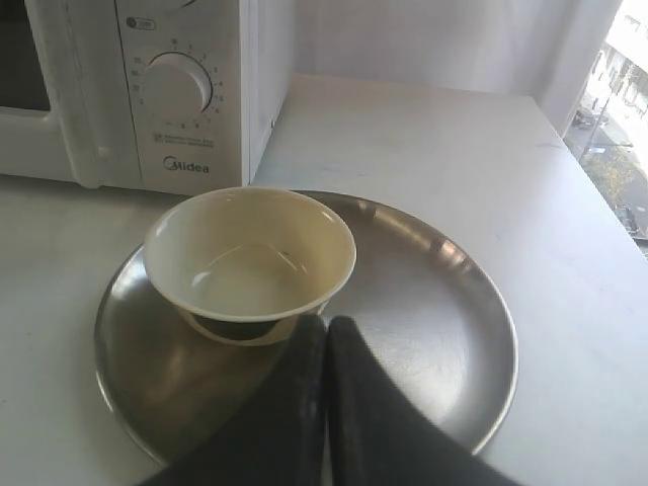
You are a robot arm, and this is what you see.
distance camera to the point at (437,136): 0.602m
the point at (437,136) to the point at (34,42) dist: 0.422m
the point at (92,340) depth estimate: 0.319m
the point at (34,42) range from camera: 0.351m
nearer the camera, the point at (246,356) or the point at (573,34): the point at (246,356)
